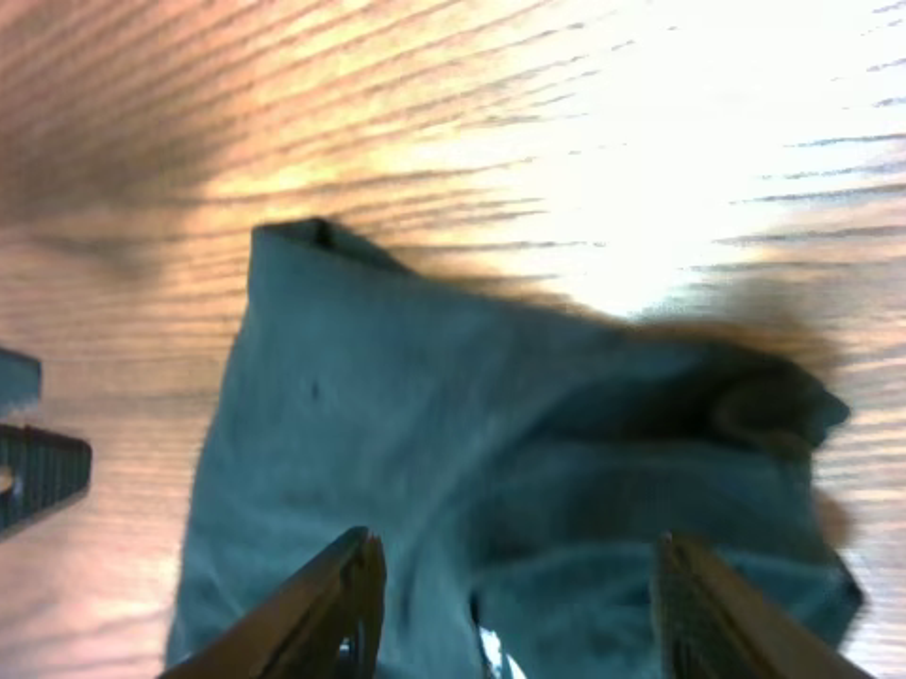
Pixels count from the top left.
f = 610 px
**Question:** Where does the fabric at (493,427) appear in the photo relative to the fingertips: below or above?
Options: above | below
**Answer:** above

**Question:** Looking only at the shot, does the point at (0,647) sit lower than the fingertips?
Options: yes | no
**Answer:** yes

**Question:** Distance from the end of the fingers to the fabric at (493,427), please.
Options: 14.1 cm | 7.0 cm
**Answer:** 7.0 cm

